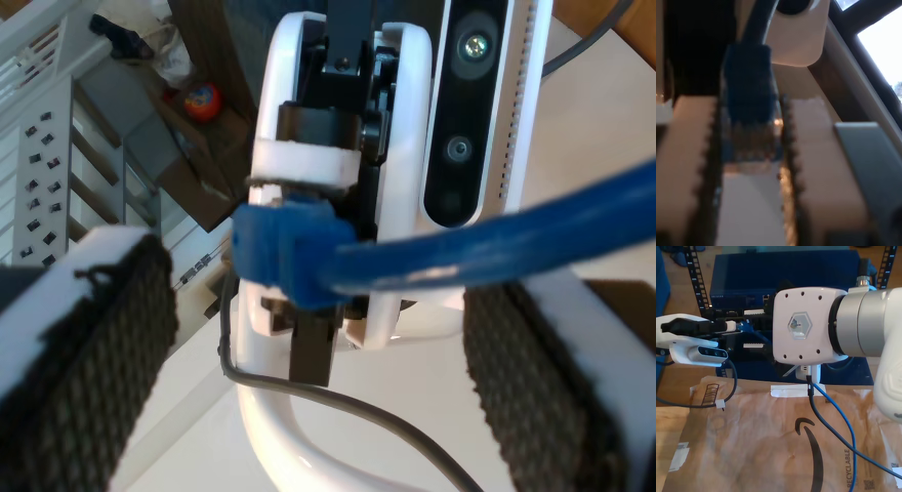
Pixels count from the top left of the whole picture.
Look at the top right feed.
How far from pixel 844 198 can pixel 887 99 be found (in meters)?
2.286

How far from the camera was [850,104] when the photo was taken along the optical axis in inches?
91.10

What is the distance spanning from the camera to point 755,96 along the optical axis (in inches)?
4.98

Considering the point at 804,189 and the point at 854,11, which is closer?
the point at 804,189

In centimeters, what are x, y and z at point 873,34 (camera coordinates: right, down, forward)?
(44.0, -41.3, 219.9)

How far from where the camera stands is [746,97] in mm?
126

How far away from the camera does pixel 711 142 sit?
0.329 feet

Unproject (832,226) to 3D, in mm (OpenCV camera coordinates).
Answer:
(9, 16, 76)

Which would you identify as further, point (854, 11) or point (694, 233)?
point (854, 11)

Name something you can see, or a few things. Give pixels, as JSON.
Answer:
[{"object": "plug", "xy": [747, 86]}]

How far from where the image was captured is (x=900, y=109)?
7.621 ft

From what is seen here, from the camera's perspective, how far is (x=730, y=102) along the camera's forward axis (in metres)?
0.124

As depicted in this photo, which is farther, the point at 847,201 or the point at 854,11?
the point at 854,11

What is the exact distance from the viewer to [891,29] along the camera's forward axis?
7.147ft

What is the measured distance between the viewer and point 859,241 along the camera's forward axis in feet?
0.240

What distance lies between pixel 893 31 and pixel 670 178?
7.245 feet
